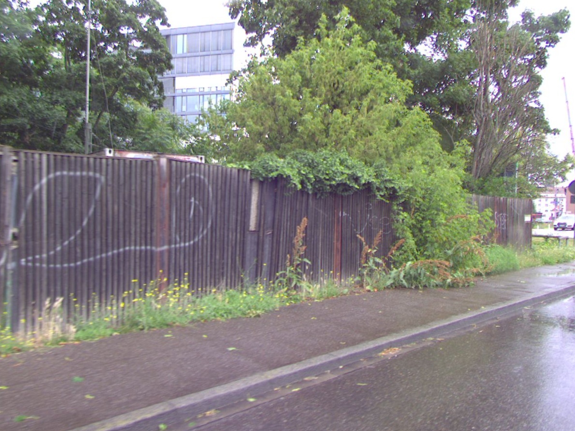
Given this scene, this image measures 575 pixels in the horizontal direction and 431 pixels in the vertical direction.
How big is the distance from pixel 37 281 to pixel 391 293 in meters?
5.90

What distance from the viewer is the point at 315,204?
864cm

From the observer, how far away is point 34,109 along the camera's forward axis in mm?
19919

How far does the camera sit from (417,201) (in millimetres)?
10943

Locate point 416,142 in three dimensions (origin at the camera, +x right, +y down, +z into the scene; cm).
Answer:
(365, -203, 1441)

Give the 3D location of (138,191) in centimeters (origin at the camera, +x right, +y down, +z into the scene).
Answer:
(-188, -30, 590)

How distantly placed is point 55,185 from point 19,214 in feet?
1.70

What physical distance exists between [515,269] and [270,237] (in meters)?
8.91

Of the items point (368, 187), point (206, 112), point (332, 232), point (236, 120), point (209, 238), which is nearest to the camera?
point (209, 238)

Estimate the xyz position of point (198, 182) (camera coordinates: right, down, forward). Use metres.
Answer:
(-1.25, -0.45, 6.66)

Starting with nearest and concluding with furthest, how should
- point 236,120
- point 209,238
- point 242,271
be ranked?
point 209,238 < point 242,271 < point 236,120

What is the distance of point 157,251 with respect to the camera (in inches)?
243

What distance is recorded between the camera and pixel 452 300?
34.0 feet

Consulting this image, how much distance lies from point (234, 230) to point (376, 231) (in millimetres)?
4037

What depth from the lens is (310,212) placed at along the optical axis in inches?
335

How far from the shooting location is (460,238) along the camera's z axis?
11.1 meters

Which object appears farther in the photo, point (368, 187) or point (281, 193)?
point (368, 187)

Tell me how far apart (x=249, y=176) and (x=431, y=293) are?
13.6ft

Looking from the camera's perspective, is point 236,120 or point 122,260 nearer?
point 122,260

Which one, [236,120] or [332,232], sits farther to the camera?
[236,120]

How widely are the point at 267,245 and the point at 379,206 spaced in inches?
137

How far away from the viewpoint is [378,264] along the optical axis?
10387 mm

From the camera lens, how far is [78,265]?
17.5 ft
